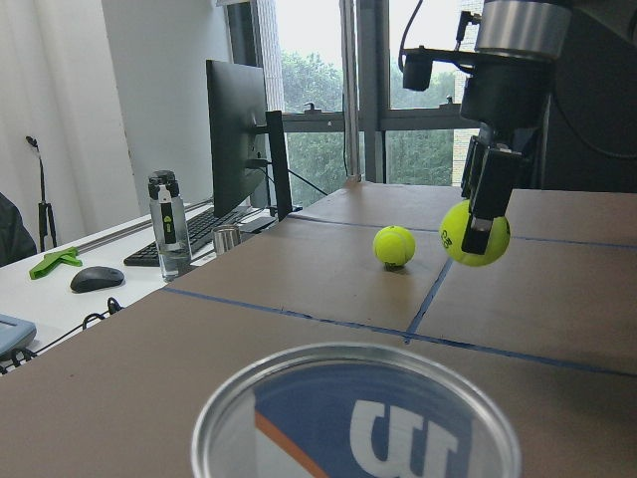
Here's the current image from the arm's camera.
Prompt: Do you have the tennis ball in sight? True or false?
Response: true

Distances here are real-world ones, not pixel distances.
Prompt: Straight-line distance, point 576,272 to point 77,111? Answer in a sentence.
Response: Measured point to point, point 576,272 and point 77,111 are 94.3 inches apart.

Prompt: how much behind point 561,454 is point 449,410
Answer in a sentence.
Response: Measured from the camera, point 449,410 sits behind point 561,454 by 2.3 inches.

